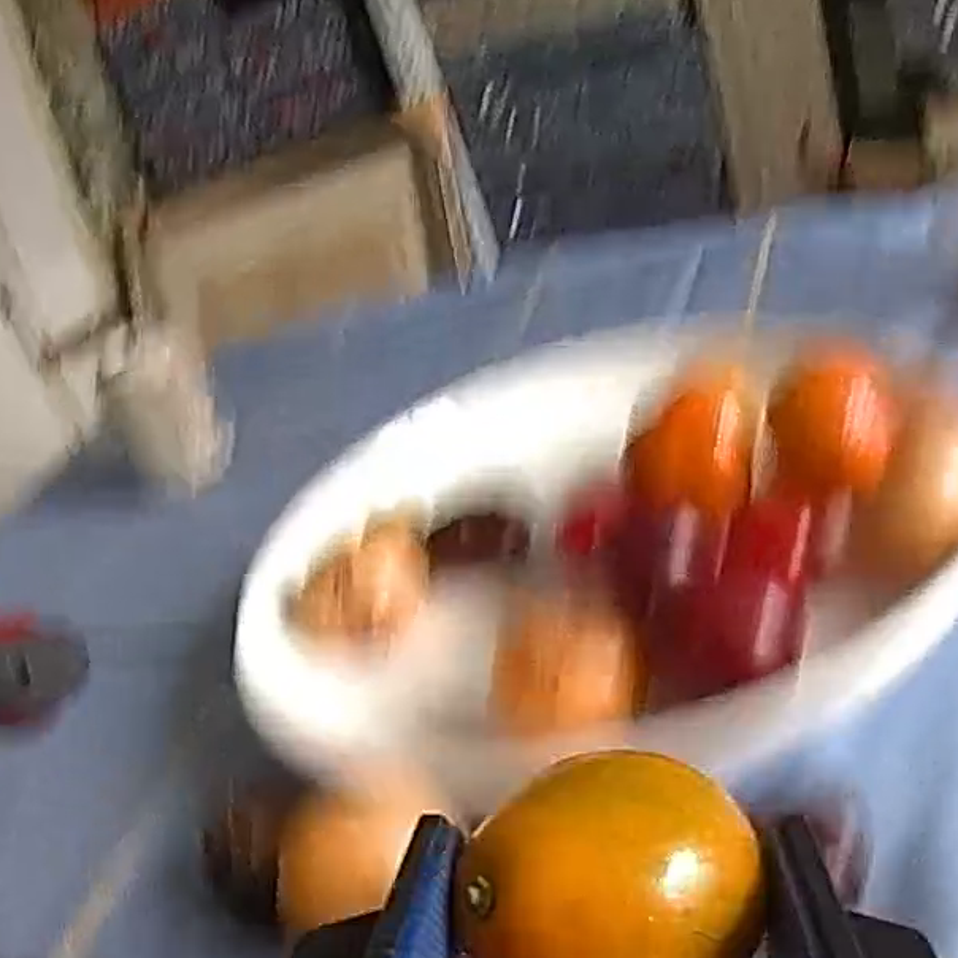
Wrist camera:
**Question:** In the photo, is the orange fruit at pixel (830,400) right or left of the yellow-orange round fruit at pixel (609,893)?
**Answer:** right

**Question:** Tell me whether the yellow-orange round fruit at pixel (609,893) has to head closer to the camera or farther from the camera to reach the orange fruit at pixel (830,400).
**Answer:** farther

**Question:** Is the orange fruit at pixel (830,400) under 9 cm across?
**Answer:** yes

